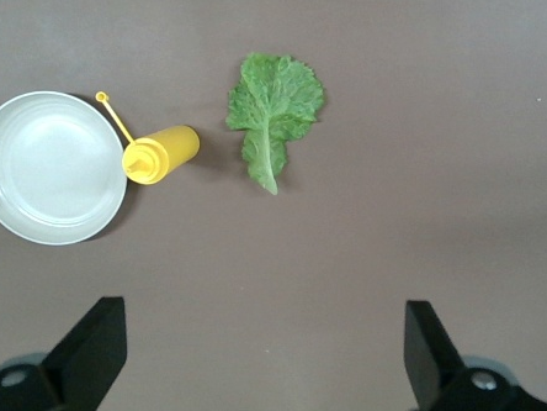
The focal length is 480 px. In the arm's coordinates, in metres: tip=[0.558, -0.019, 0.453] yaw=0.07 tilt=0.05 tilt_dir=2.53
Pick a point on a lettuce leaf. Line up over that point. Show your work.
Lettuce leaf: pixel (277, 99)
Spot straight below the gripper: (302, 153)
Error right in the image ~ -0.029 m
Error up in the image ~ 0.070 m
Image right, in the arm's axes = (cos(yaw), sin(yaw)) = (cos(0.07), sin(0.07)) = (0.998, 0.070)
Image up, in the arm's axes = (-sin(yaw), cos(yaw)) = (-0.070, 0.998)
Move = error right * image right + error up * image up = -0.029 * (0.998, 0.070) + 0.070 * (-0.070, 0.998) = (-0.034, 0.068) m
Target = tip + move = (0.558, -0.019) + (-0.034, 0.068) = (0.524, 0.049) m
Distance to move = sqrt((-0.034)**2 + 0.068**2) = 0.076 m
Lined up before the move (within 0.02 m)? 0.076 >= 0.02, so no
